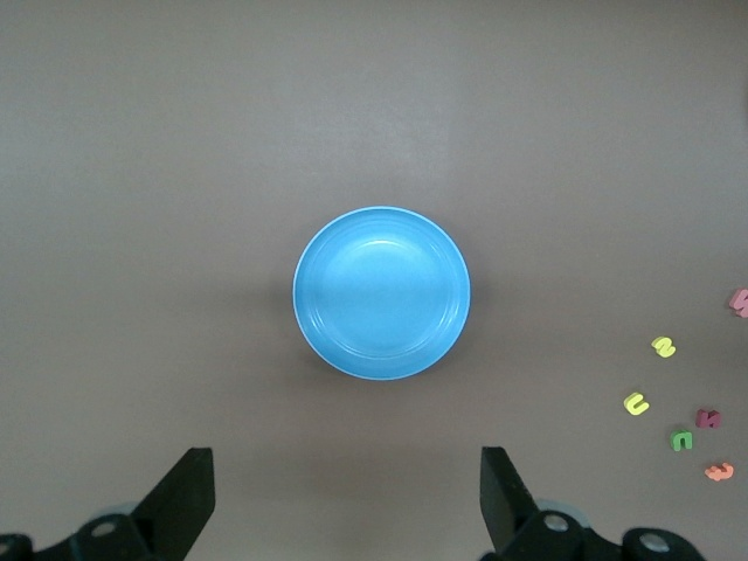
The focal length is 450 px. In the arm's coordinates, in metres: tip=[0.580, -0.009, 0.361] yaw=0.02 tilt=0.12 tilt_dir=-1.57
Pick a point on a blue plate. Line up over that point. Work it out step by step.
Blue plate: pixel (380, 281)
Spot straight below the gripper: (369, 274)
Error right in the picture ≈ 0.012 m
Error up in the picture ≈ -0.007 m
Picture right, in the arm's axes = (cos(yaw), sin(yaw)) = (cos(0.02), sin(0.02)) = (1.000, 0.020)
Picture up, in the arm's axes = (-sin(yaw), cos(yaw)) = (-0.020, 1.000)
Move = error right × picture right + error up × picture up = 0.012 × (1.000, 0.020) + (-0.007) × (-0.020, 1.000) = (0.012, -0.007) m
Target = tip + move = (0.580, -0.009) + (0.012, -0.007) = (0.592, -0.016) m
Length of the move = √(0.012² + (-0.007)²) = 0.014 m
Lined up before moving (within 0.02 m)? 0.014 < 0.02, so yes
